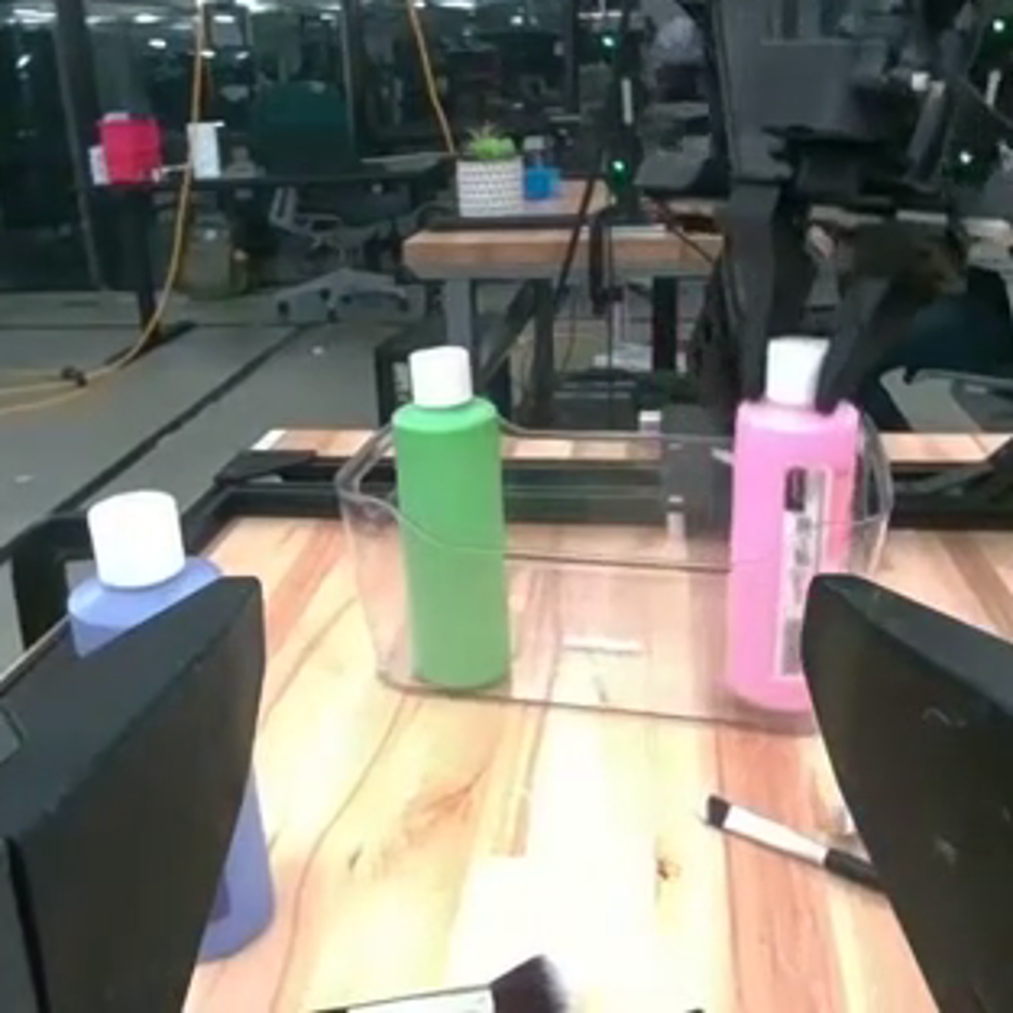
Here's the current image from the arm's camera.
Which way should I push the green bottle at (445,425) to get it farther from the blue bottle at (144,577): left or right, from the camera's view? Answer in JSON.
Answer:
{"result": "right"}
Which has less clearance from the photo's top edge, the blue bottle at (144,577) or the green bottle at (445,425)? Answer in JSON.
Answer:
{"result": "the green bottle"}
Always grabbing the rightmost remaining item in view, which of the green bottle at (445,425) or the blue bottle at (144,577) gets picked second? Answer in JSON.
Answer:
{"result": "the blue bottle"}
